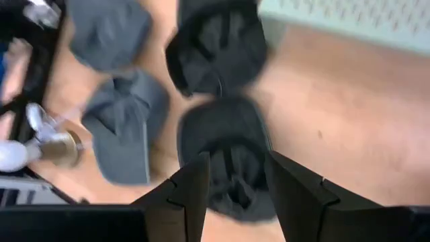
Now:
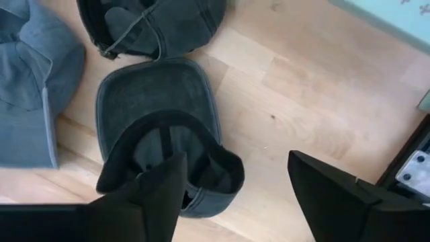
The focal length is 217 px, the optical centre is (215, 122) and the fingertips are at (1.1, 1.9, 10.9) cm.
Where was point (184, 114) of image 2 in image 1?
[241, 136]
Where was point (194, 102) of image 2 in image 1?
[249, 126]
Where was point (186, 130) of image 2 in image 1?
[244, 149]
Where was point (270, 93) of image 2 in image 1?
[314, 113]
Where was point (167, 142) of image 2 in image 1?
[230, 161]
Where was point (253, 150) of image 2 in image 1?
[305, 164]
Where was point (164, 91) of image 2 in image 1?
[226, 120]
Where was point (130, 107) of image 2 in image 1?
[200, 134]
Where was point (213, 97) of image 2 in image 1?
[265, 121]
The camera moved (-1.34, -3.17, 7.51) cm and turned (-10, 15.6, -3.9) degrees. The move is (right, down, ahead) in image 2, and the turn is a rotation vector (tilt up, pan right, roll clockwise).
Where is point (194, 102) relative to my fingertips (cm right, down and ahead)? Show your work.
Same point in image 1: (249, 126)
Lens distortion: small
Without the rotation = (249, 126) rotated by (10, -15.6, 3.9) degrees = (190, 88)
Shift in y = 88 - 102 = -14 px
Pixels from centre = 88 - 122 = -34 px
Depth = (focal length * move down - pixels from centre * move ahead) / shift = (217 * (-3.17) - (-34) * 7.51) / (-14) = (-687.89 - (-255.34)) / (-14) = -432.55 / (-14) = 30.9 cm
Right of the camera = (x - centre x) * depth / focal length = (194 - 215) * 30.9 / 217 = -3.0 cm
Down from the camera = (y - centre y) * depth / focal length = (102 - 122) * 30.9 / 217 = -2.8 cm
From the fingertips = (right, down, depth) - fingertips = (-3.0, -2.8, 30.9) - (1.1, 1.9, 10.9) = (-4.1, -4.7, 20.0) cm
Would the fingertips close on that exact spot? no
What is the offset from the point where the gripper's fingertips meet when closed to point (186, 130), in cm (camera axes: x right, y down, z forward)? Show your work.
Same point in image 1: (244, 149)
Lens distortion: small
Without the rotation = (244, 149) rotated by (10, -15.6, 3.9) degrees = (184, 111)
Shift in y = 111 - 130 = -19 px
Pixels from centre = 111 - 122 = -11 px
Depth = (focal length * move down - pixels from centre * move ahead) / shift = (217 * (-3.17) - (-11) * 7.51) / (-19) = (-687.89 - (-82.61)) / (-19) = -605.28 / (-19) = 31.9 cm
Right of the camera = (x - centre x) * depth / focal length = (186 - 215) * 31.9 / 217 = -4.3 cm
Down from the camera = (y - centre y) * depth / focal length = (130 - 122) * 31.9 / 217 = 1.2 cm
From the fingertips = (right, down, depth) - fingertips = (-4.3, 1.2, 31.9) - (1.1, 1.9, 10.9) = (-5.4, -0.7, 21.0) cm
Would the fingertips close on that exact spot? no
